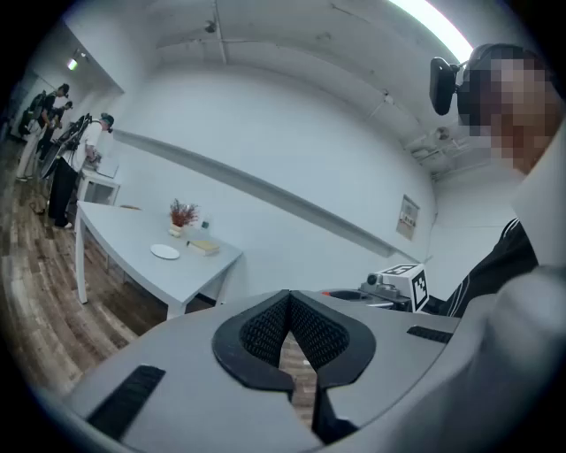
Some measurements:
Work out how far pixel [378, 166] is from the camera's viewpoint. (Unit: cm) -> approximately 137.7 centimetres
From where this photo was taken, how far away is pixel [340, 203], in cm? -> approximately 131.0 centimetres
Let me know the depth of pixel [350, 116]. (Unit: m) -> approximately 1.334 metres
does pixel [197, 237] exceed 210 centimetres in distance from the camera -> no
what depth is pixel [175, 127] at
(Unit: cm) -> approximately 109.1 centimetres
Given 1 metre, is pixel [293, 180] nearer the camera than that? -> no
